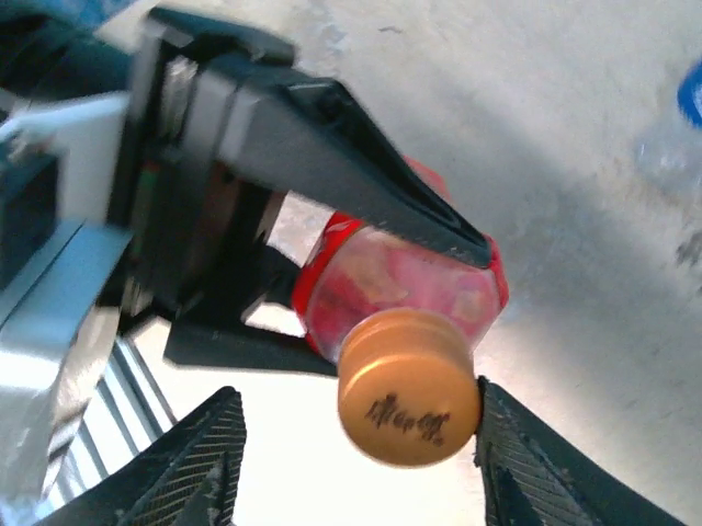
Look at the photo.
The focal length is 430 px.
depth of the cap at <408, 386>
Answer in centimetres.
8.5cm
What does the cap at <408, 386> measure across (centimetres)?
2.8cm
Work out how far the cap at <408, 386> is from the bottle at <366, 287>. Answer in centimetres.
4.0cm
